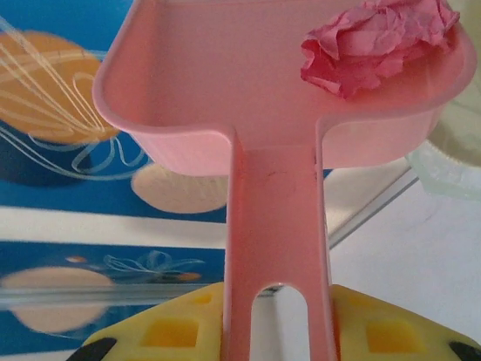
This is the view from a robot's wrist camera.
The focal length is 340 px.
Q1. Looking at this photo, what's the depth of the crumpled pink scrap? Answer in meters. Digits only.
A1. 0.151

Q2. Looking at this photo, what's the depth of the pink dustpan? Answer in meters. Digits only.
A2. 0.155

Q3. From the image, estimate how long the crumpled pink scrap really is. Answer in meters. Digits only.
A3. 0.064

Q4. Judging from the image, how far is the pink dustpan at (262,99) from the crumpled pink scrap at (375,39)? Answer in meters. Digits only.
A4. 0.056

